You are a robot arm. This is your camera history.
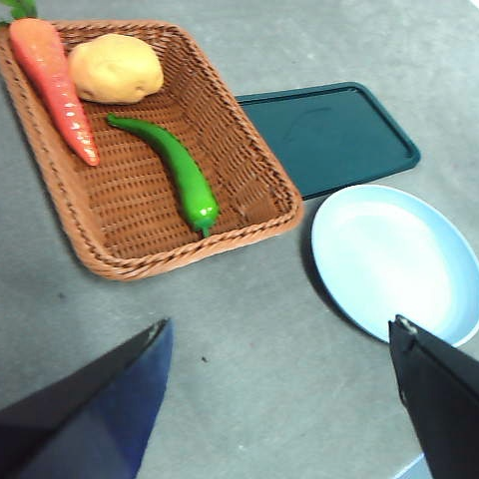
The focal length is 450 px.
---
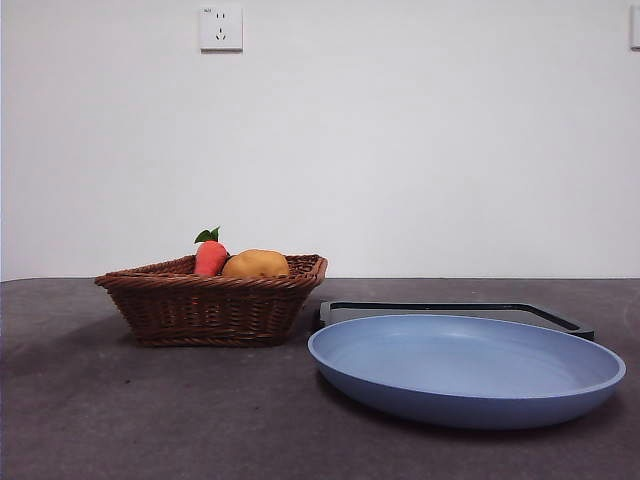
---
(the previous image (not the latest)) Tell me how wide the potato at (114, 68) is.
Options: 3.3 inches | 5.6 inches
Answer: 3.3 inches
